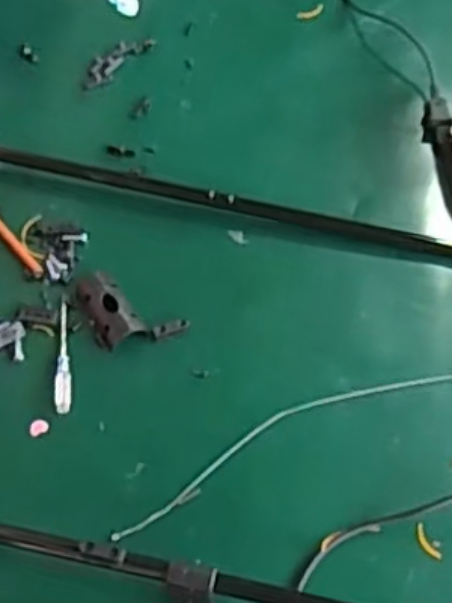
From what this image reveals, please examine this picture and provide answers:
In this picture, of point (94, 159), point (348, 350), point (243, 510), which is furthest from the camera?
point (94, 159)

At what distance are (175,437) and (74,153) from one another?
1.159 ft

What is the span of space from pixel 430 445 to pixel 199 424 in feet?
0.672

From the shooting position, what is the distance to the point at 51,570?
70.0cm

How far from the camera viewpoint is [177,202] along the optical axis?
917 millimetres

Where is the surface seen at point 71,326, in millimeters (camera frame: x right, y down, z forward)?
(-146, 24, 832)

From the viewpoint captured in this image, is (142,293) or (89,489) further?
(142,293)

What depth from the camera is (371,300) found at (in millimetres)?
843

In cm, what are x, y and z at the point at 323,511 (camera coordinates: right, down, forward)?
(8.2, 17.8, 72.9)

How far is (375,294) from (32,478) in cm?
36.4

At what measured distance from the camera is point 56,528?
728mm

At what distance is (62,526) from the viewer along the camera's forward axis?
0.729m

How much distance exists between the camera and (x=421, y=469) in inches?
29.43

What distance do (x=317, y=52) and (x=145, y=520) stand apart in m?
0.593

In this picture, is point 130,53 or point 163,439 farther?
point 130,53

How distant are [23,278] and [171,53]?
1.139 feet

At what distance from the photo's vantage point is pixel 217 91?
3.318ft

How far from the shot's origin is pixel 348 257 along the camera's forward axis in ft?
2.863

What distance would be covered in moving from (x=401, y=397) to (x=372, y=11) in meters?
0.528

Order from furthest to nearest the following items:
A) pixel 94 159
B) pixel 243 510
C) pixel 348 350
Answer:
pixel 94 159, pixel 348 350, pixel 243 510

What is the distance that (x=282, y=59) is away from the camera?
1037 millimetres

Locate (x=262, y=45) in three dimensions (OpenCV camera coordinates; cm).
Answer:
(4.4, -30.0, 104.8)

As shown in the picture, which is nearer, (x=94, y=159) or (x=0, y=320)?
(x=0, y=320)
